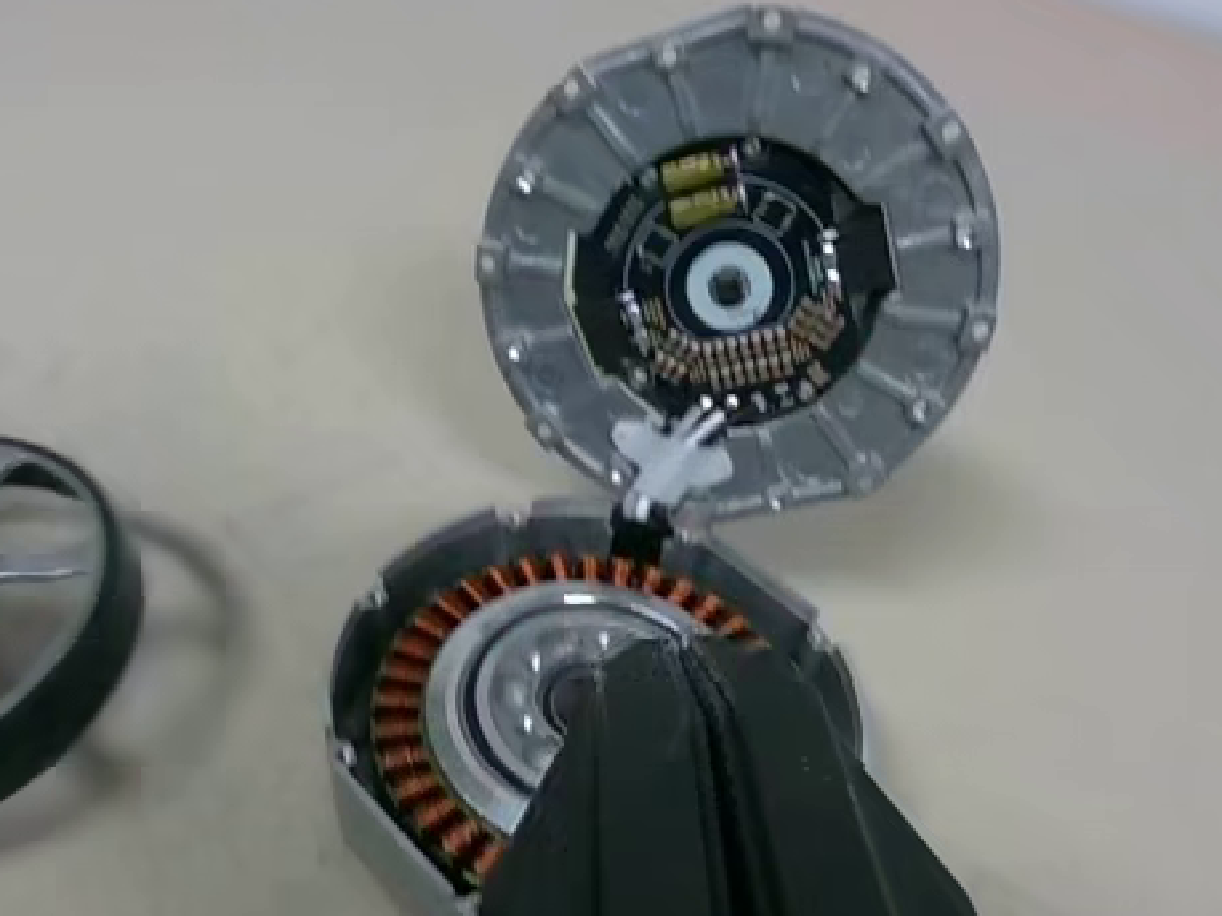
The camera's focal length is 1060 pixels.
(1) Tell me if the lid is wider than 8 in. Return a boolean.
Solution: false
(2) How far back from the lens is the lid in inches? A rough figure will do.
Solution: It's 7 in away.
